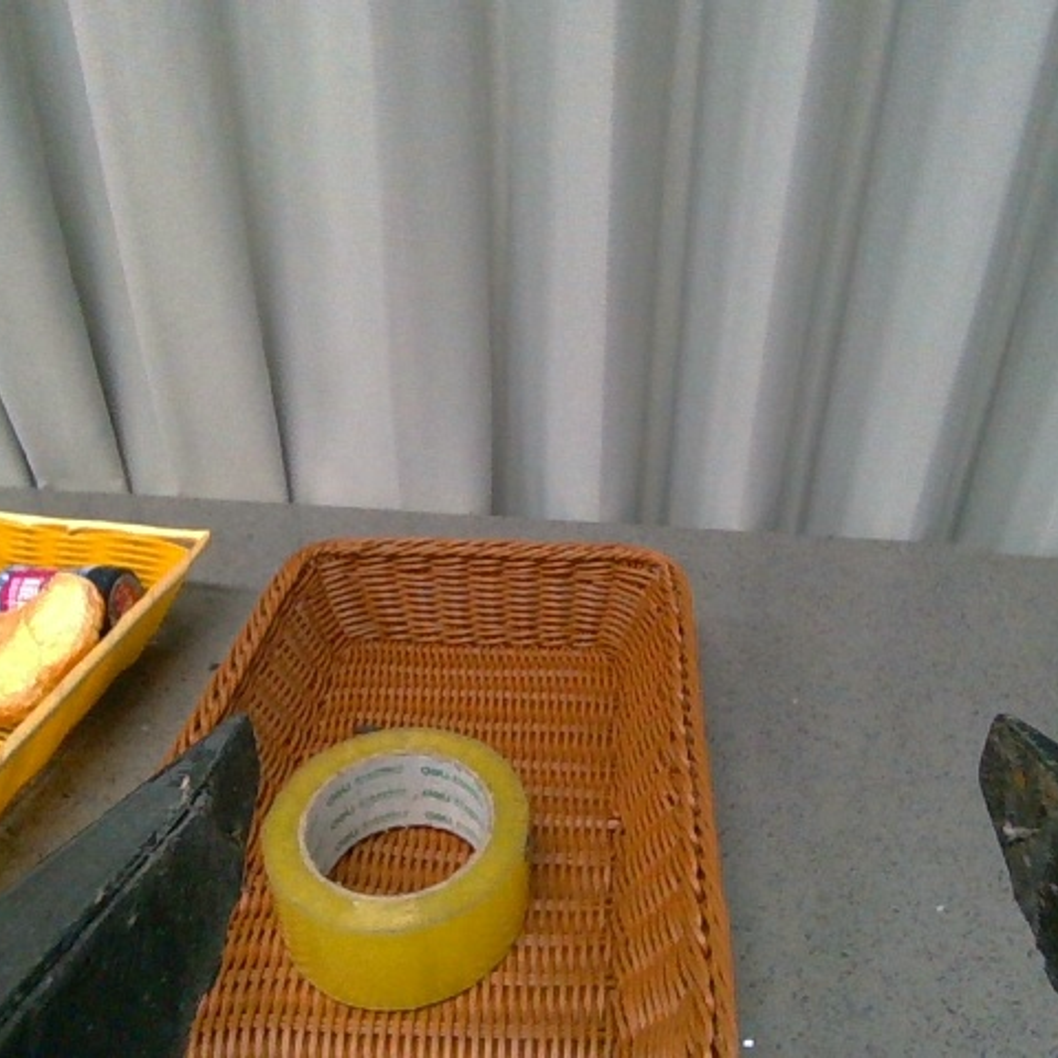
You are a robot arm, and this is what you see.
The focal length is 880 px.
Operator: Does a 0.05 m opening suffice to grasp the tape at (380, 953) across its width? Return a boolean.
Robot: false
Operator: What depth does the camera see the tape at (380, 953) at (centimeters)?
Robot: 32.6 cm
